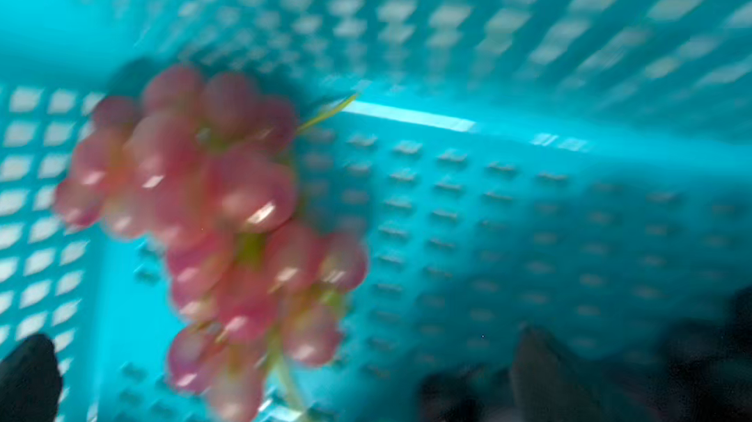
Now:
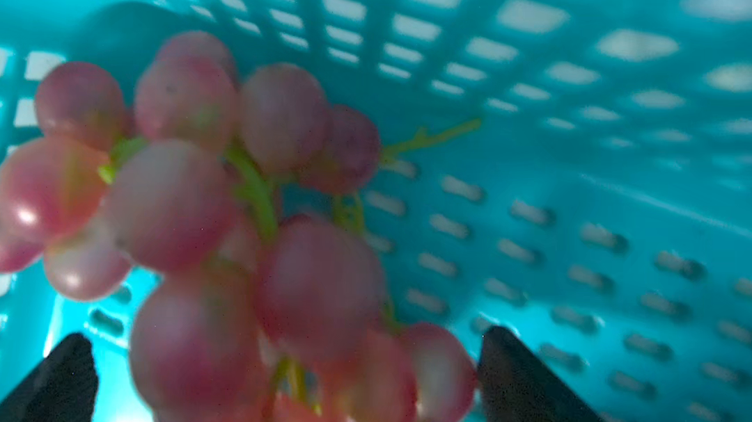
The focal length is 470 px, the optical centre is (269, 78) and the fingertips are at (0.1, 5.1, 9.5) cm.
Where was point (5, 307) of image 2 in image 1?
[82, 266]
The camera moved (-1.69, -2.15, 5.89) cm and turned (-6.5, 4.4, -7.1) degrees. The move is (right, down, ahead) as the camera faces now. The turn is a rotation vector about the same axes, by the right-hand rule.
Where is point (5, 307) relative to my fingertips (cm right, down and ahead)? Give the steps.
In image 1: (82, 266)
Lens distortion: small
Corrected for the turn = (82, 266) rotated by (6.5, -4.4, 7.1) degrees = (28, 186)
Disparity in y = 186 - 307 = -121 px
Pixels from centre = 186 - 78 = 108 px
Depth = (focal length · move down - pixels from centre · move ahead) / disparity = (470 · (-2.15) - 108 · 5.89) / (-121) = (-1010.5 - 636.12) / (-121) = -1646.62 / (-121) = 13.6 cm
Right of the camera ≈ -7.7 cm
Down from the camera ≈ 6.2 cm
Offset = (right, down, depth) - fingertips = (-7.7, 6.2, 13.6) - (0.1, 5.1, 9.5) = (-7.8, 1.1, 4.1) cm
If I closed now, would that point be between the fingertips? no
